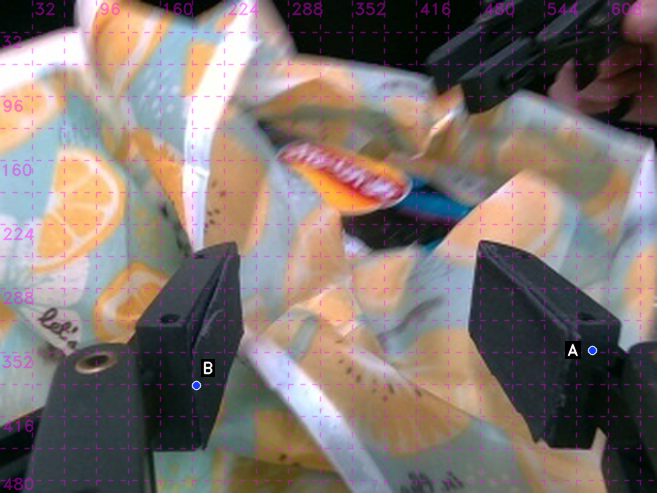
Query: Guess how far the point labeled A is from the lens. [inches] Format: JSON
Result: {"value_in": 2.8}
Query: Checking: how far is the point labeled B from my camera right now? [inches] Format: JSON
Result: {"value_in": 2.8}
